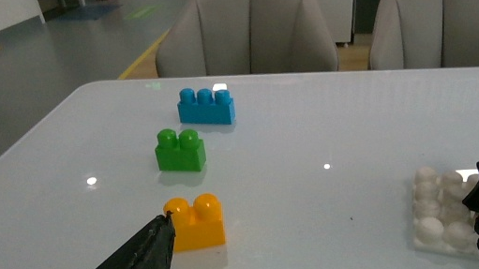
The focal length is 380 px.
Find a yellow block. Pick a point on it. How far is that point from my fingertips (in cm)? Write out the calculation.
Where the fingertips would meet: pixel (313, 208), depth ~ 10.2 cm
Yellow block: pixel (195, 221), depth ~ 40.5 cm
Forward = object depth - fingertip depth = 40.5 - 10.2 = 30.3 cm
Right of the fingertips ~ -10.2 cm
Down from the fingertips ~ 7.8 cm
Distance = sqrt(forward**2 + right**2 + down**2) = sqrt(30.3**2 + (-10.2)**2 + 7.8**2) = 32.9 cm
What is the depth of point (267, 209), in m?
0.48
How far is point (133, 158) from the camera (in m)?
0.59
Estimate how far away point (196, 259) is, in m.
0.41
